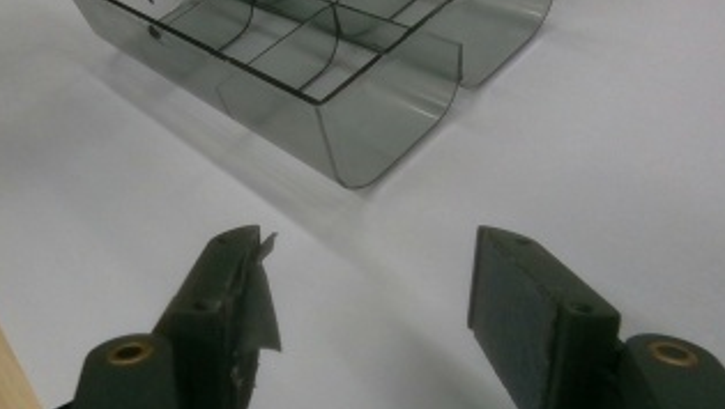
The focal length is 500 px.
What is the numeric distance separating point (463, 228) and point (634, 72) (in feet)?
0.298

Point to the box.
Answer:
[376,127]

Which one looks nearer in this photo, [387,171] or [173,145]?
[387,171]

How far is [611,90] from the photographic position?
185mm

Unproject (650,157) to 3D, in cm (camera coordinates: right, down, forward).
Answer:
(8.9, -1.4, 16.4)

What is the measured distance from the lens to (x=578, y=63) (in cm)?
19.6

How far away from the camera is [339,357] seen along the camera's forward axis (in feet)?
0.451

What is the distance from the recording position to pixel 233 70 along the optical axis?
0.502 ft

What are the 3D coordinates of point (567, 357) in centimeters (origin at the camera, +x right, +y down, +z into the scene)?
(2.7, 2.1, 6.8)

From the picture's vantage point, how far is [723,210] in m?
0.149

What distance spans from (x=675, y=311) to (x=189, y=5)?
262 millimetres

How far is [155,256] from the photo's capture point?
0.557ft

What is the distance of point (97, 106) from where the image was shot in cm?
23.3

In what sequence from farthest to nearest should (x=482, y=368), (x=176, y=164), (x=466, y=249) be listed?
(x=176, y=164) > (x=466, y=249) > (x=482, y=368)

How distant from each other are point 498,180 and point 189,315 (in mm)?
123

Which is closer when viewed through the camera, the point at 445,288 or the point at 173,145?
the point at 445,288

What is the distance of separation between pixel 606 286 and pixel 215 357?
0.113m

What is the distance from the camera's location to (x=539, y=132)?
178 millimetres
